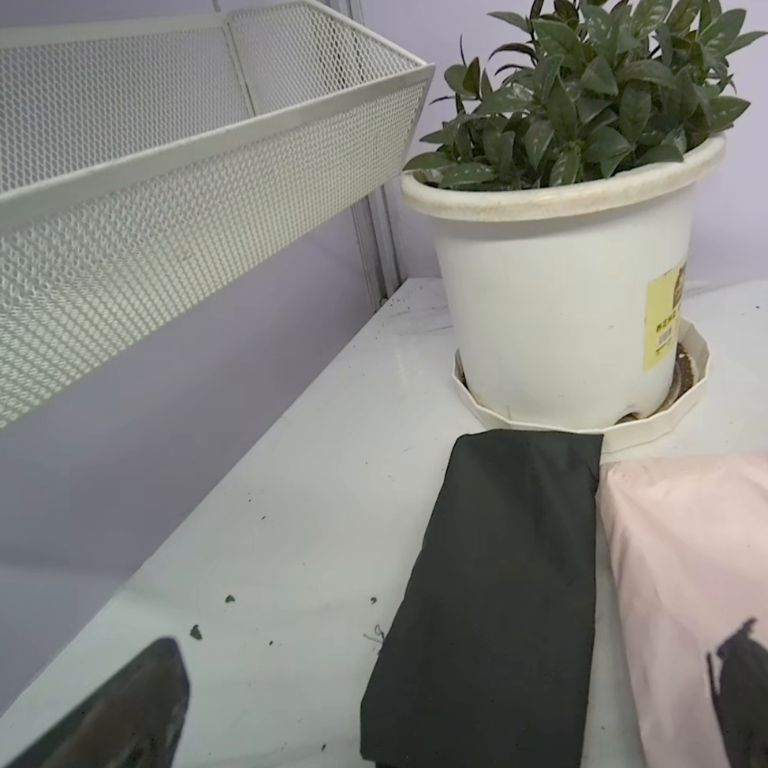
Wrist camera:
Please report the left/right offset of the soft pale pink fabric sleeve at (717, 561) from the gripper. Answer: right 10cm
What advance is still needed to bring the fingertips level with the plant pot at (560, 262)? Answer: 17cm
How far does the hand have to reach forward to get level with the soft pale pink fabric sleeve at (717, 561)? Answer: 9cm
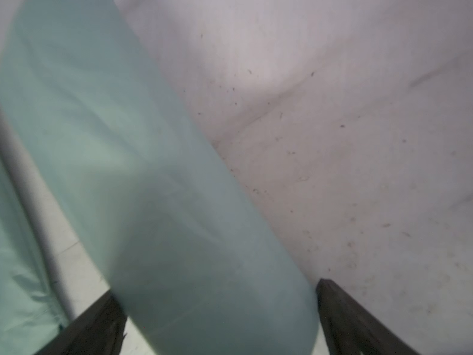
Please report the left/right offset of the mint green fabric sleeve at (1, 315) from the gripper. Answer: left 14cm
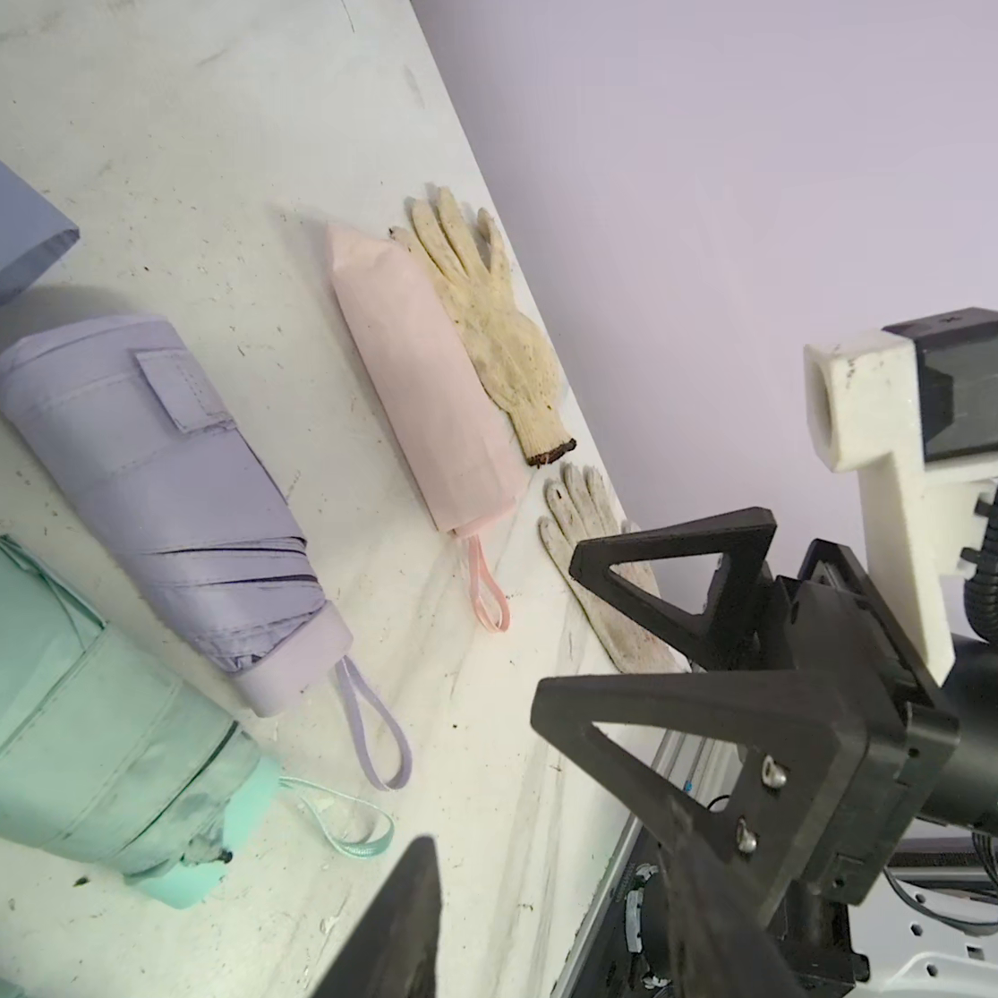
Please report the left/right offset of the cream knitted work glove at (506, 345) from the gripper. Answer: left 5cm
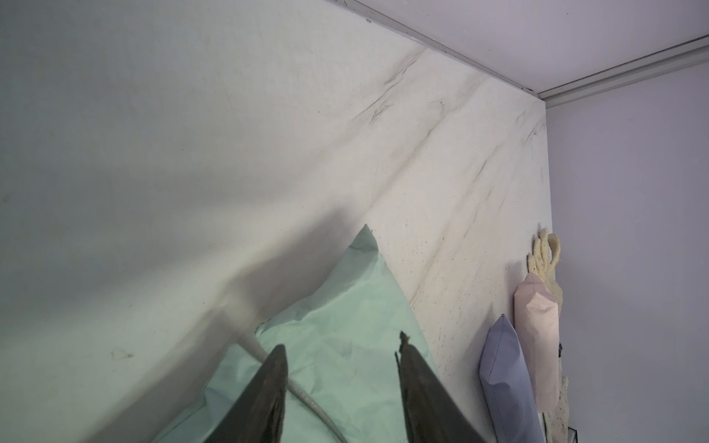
Please report the left/right offset of the smooth pale pink fabric roll at (535, 303) from the gripper. Answer: right 25cm
